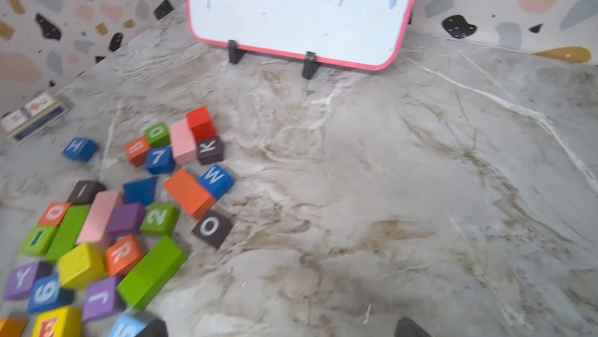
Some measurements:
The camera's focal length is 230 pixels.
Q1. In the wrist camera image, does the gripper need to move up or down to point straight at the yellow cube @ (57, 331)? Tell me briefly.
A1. Go down.

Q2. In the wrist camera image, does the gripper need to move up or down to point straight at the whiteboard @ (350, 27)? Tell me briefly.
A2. Go up.

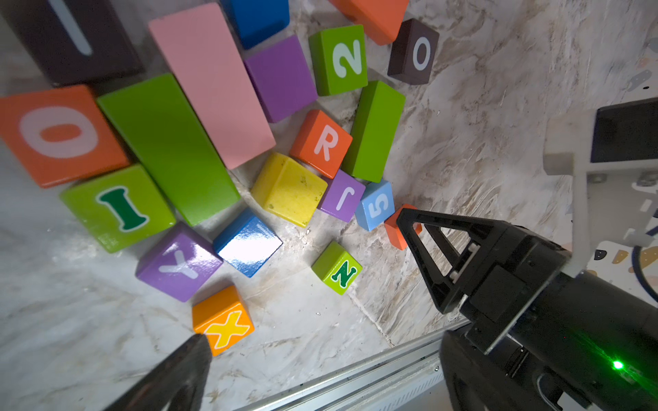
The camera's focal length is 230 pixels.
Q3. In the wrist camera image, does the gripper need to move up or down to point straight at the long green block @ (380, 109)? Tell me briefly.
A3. Go up.

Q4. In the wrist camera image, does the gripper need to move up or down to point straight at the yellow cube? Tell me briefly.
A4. Go up.

